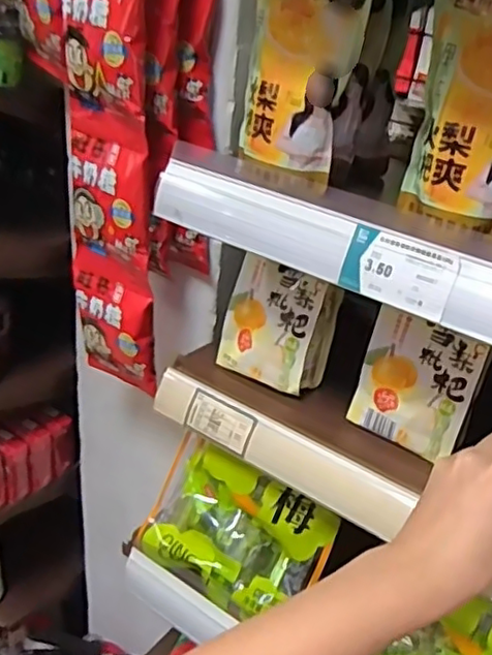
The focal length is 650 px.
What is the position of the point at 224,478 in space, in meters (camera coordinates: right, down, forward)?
(-0.018, 0.131, 0.555)

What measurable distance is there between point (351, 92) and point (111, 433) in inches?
22.39

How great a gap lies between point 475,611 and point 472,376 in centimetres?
16.2

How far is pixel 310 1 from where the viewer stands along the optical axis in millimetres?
407

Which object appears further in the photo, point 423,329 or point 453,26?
point 423,329

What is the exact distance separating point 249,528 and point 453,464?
0.720 ft

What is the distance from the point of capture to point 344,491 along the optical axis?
1.544 ft

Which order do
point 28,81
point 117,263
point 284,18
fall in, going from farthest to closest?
1. point 28,81
2. point 117,263
3. point 284,18

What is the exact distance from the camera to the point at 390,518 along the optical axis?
0.448 meters

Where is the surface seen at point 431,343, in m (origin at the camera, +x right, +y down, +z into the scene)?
(0.133, 0.012, 0.459)

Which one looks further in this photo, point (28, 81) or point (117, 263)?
point (28, 81)

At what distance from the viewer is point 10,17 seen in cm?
62.0

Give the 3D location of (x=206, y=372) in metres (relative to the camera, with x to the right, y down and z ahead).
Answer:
(-0.034, 0.039, 0.558)

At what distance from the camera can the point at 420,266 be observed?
1.258 ft

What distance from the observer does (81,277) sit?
2.061 feet

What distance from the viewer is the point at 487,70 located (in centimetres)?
37.2

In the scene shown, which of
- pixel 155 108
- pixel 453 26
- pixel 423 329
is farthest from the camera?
pixel 155 108

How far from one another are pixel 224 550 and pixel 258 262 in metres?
0.246

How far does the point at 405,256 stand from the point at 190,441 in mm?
288

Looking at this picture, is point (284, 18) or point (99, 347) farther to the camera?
point (99, 347)

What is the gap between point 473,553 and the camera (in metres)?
0.364

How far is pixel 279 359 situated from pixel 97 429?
0.425 meters

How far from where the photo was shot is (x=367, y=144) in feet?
1.643
